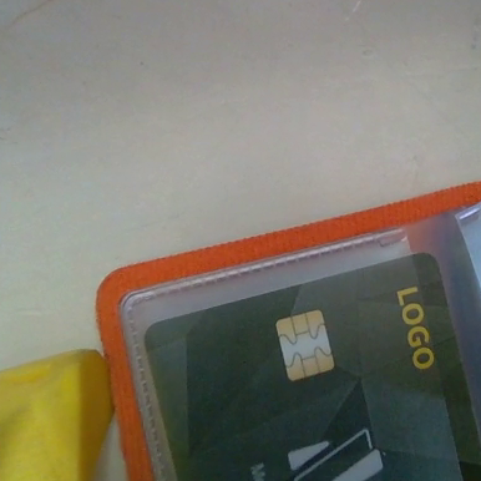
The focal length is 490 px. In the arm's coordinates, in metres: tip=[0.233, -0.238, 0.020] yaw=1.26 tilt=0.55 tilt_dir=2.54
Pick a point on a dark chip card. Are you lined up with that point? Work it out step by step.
Dark chip card: at (323, 378)
Spot straight below the gripper: (319, 373)
Error right in the image ≈ 0.000 m
Error up in the image ≈ 0.000 m
Image right, in the arm's axes = (cos(yaw), sin(yaw)) = (cos(1.26), sin(1.26)) = (0.306, 0.952)
Image up, in the arm's axes = (-sin(yaw), cos(yaw)) = (-0.952, 0.306)
Move = error right × image right + error up × image up = 0.000 × (0.306, 0.952) + 0.000 × (-0.952, 0.306) = (0.000, 0.000) m
Target = tip + move = (0.233, -0.238) + (0.000, 0.000) = (0.233, -0.238) m
Length of the move = √(0.000² + 0.000²) = 0.000 m
Lined up (within 0.02 m)? 0.000 < 0.02, so yes
